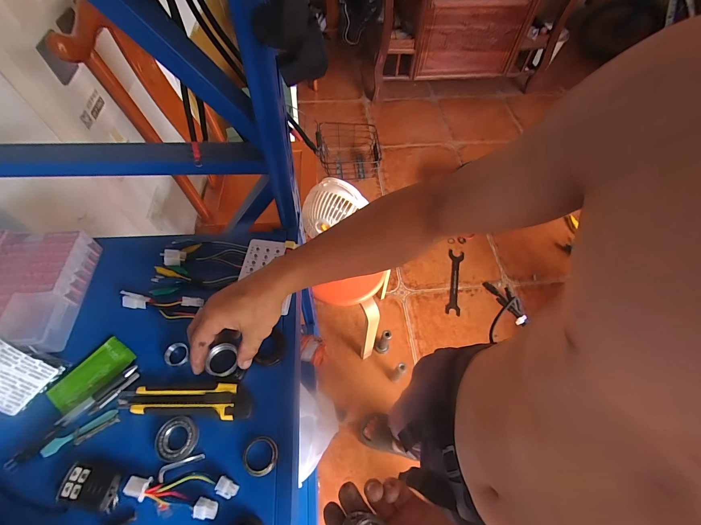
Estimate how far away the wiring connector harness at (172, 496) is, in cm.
33.0
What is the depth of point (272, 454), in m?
0.351
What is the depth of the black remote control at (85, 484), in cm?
33.2
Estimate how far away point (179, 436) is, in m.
0.356
